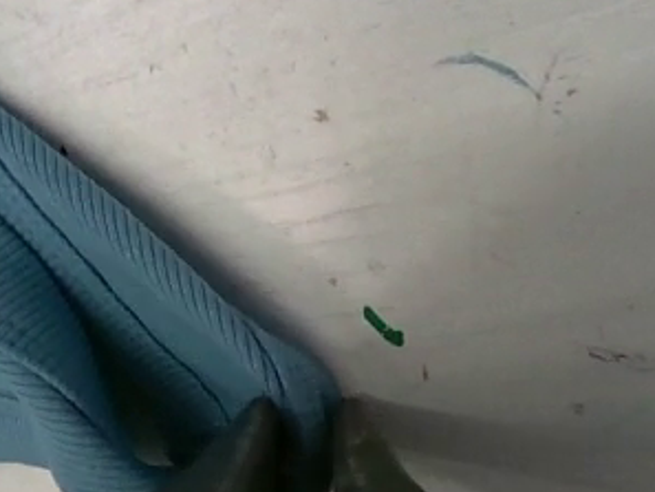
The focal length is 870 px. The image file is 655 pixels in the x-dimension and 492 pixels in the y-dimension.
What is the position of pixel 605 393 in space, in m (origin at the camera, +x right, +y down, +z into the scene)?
(0.040, 0.021, 0.122)

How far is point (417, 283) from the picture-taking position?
0.130 m

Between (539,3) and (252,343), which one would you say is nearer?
(539,3)

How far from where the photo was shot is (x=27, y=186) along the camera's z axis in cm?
14.6

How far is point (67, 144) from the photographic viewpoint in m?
0.153

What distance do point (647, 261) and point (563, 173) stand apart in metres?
0.016

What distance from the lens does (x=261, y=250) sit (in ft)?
0.467

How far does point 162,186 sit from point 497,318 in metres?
0.060

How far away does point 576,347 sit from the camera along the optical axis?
0.122 metres

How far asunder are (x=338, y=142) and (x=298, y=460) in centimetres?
5.4

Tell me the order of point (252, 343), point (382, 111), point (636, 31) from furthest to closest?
point (252, 343) > point (382, 111) > point (636, 31)

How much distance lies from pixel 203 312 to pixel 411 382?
36 millimetres

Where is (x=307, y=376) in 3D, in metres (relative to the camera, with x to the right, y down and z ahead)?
(-0.003, 0.022, 0.143)

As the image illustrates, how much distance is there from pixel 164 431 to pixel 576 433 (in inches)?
3.07

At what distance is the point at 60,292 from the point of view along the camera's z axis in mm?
153

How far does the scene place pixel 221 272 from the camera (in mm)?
149

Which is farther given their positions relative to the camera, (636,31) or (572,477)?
(572,477)

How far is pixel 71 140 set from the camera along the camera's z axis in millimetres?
152

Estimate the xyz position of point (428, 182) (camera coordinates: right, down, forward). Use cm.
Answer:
(1.4, -0.9, 12.2)

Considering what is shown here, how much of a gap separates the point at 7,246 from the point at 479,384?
8.2 centimetres

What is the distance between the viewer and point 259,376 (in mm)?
142

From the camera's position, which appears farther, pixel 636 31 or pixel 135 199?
pixel 135 199

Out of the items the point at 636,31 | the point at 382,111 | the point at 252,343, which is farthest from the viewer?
the point at 252,343
